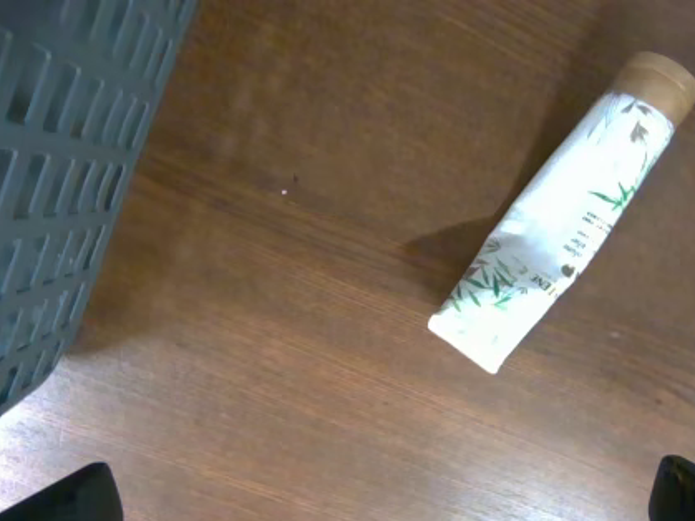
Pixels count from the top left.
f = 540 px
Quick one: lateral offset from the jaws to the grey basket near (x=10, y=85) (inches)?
Should be 4.9 inches to the left.
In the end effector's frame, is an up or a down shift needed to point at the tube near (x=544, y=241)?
Move down.
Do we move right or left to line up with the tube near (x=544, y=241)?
Pretty sure it's right.
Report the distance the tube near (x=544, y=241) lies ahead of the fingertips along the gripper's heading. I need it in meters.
I'd say 0.247 meters.
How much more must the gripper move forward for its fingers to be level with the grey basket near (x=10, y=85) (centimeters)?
Something like 11.9 centimeters.
